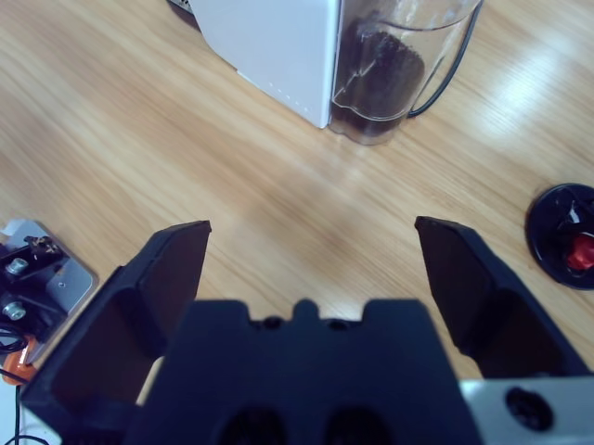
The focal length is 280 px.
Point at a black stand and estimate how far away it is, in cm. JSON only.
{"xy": [561, 233], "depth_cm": 26.9}
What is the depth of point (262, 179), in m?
0.296
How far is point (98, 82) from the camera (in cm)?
32.0
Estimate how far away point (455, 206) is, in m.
0.288
